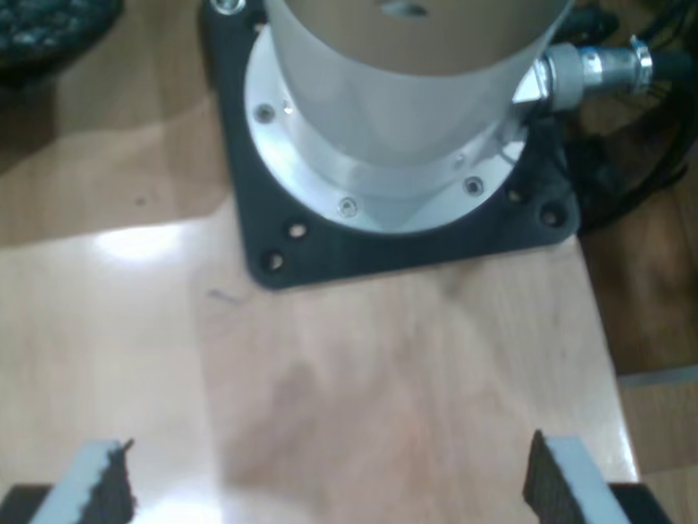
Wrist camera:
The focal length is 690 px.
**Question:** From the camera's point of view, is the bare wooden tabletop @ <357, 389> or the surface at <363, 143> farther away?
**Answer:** bare wooden tabletop @ <357, 389>

